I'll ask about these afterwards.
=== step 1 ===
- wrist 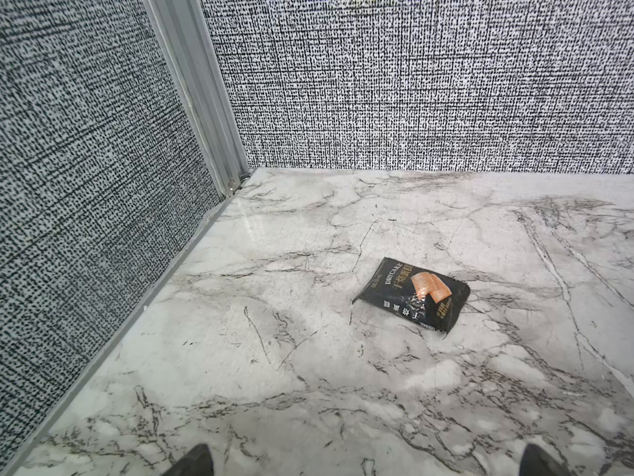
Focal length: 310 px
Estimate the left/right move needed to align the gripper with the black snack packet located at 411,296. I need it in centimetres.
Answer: right by 3.8
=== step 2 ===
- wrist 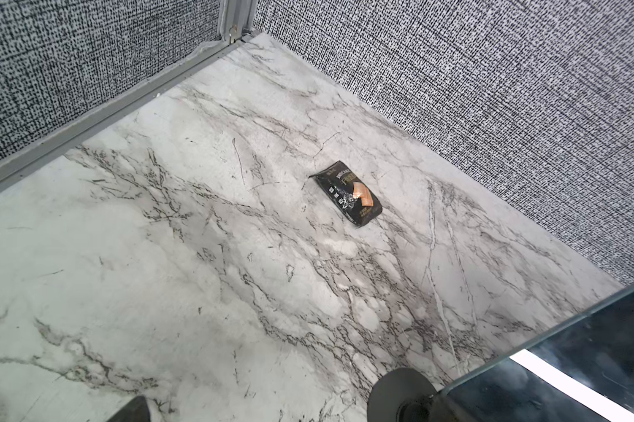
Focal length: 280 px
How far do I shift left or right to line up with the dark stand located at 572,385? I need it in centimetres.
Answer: right by 15.6
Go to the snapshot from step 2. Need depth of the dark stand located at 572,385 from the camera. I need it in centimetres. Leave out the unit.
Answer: 15.3
